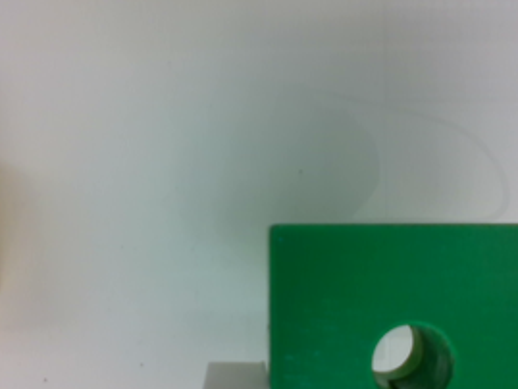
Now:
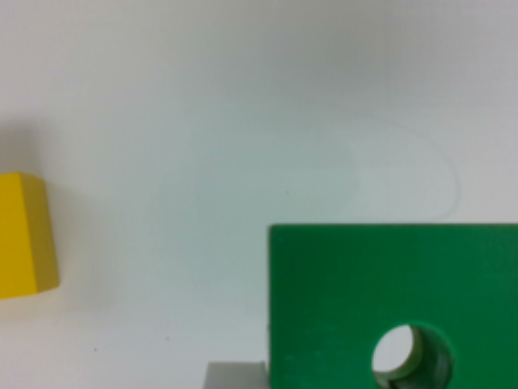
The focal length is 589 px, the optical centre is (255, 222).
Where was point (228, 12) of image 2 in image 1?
out of view
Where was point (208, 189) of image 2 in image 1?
[196, 167]
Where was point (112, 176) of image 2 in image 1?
[67, 148]
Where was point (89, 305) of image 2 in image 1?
[36, 320]
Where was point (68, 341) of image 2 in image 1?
[7, 369]
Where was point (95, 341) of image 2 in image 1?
[43, 369]
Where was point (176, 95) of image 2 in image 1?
[152, 41]
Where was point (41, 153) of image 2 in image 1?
out of view
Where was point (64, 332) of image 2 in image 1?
[2, 356]
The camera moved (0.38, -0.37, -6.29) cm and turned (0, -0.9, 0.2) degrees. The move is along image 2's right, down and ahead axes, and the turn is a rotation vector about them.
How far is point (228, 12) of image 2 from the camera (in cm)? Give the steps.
Match in image 1: out of view, so can't triangulate
Estimated depth ≈ 26.0 cm
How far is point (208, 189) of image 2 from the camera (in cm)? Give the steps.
Match in image 1: (196, 167)
Lens distortion: small
Without the rotation = (196, 167) rotated by (0, 0.9, -0.2) degrees = (205, 167)
Disparity in y = 167 - 189 = -22 px
Pixels from centre = 167 - 222 = -55 px
Depth = (focal length × move down - pixels from centre × move ahead) / disparity = (589 × (-0.37) - (-55) × (-6.29)) / (-22) = (-217.93 - 345.95) / (-22) = -563.88 / (-22) = 25.6 cm
